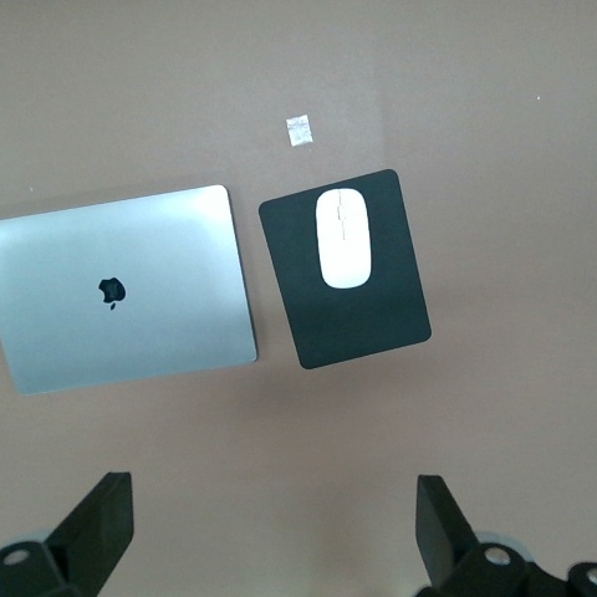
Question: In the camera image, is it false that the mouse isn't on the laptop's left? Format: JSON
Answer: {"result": "no"}

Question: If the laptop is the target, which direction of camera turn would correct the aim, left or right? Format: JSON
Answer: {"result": "left"}

